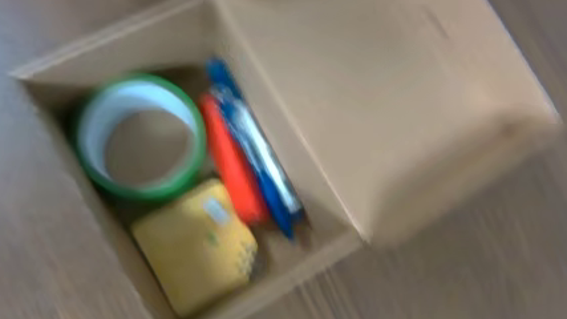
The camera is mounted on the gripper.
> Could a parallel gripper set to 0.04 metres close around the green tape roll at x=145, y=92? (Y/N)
N
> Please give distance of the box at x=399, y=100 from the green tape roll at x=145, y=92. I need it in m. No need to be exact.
0.19 metres
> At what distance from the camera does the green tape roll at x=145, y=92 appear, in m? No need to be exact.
0.33 metres
